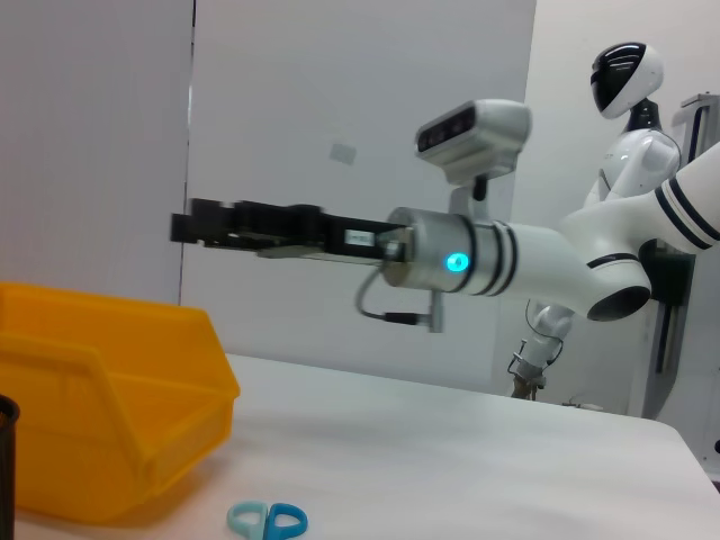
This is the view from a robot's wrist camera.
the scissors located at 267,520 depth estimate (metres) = 0.46
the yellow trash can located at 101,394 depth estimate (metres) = 0.41
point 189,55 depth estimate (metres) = 0.83
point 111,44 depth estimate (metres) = 0.68
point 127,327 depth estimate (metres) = 0.54
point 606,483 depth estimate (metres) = 0.58
